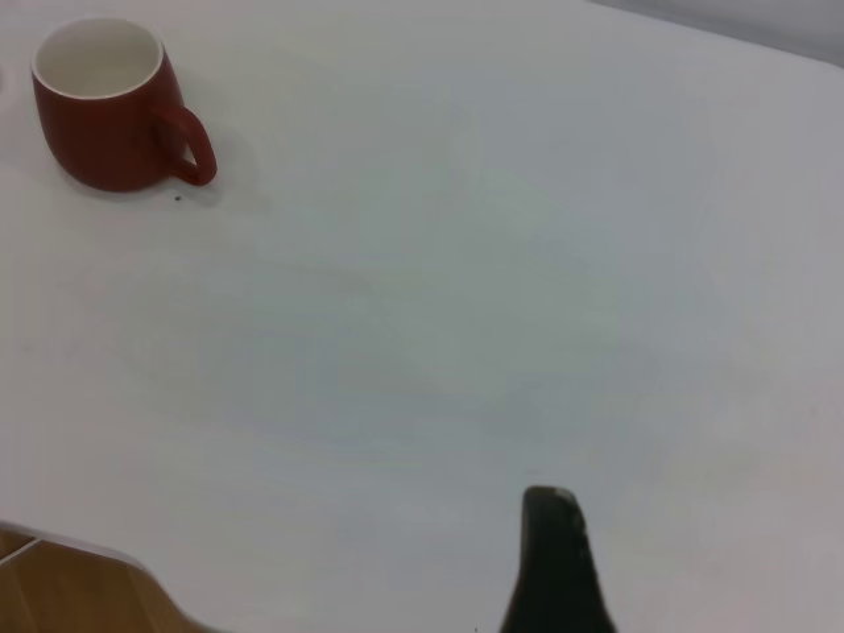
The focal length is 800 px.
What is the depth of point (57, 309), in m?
0.519
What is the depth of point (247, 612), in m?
0.435
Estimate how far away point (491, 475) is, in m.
0.486
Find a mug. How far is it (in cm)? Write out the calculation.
Location: (119, 128)
Edge pixels: (48, 145), (176, 83)
Size in the image = sqrt((176 - 48)**2 + (145 - 83)**2) = 142 px
Real size ~ 9.5 cm
Distance from the camera = focal length * real size / size in the image = 800 * 9.5 / 142 = 53.5 cm
